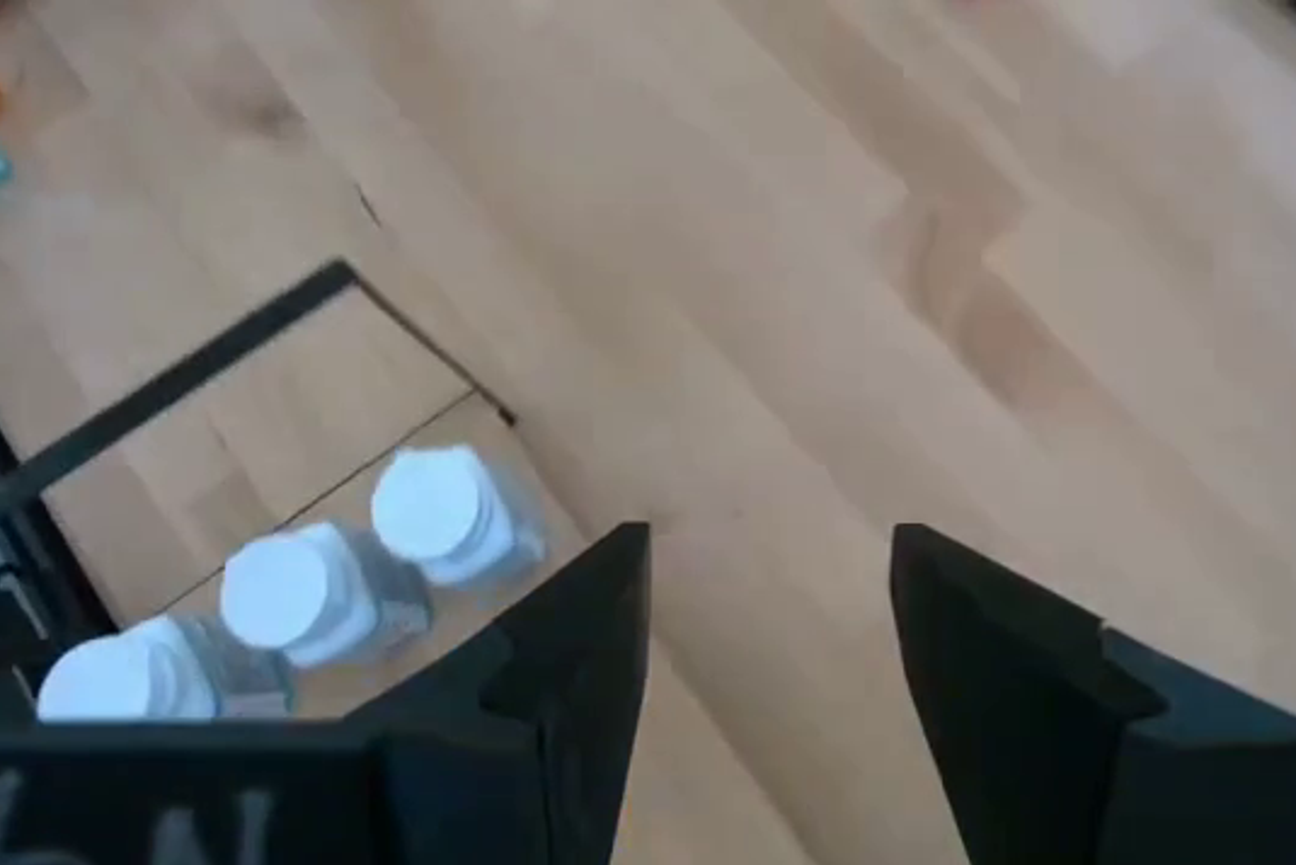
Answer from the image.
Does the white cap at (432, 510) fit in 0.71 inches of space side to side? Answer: Nope
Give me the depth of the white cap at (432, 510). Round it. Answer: 11 inches
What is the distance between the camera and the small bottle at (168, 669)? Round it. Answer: 11 inches
